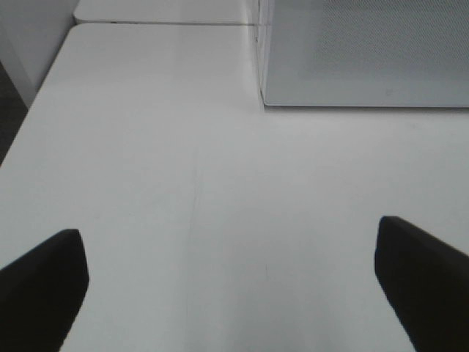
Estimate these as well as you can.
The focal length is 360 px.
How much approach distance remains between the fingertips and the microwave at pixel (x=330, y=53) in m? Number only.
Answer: 0.401
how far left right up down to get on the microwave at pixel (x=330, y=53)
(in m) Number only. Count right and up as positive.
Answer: (0.135, 0.034)
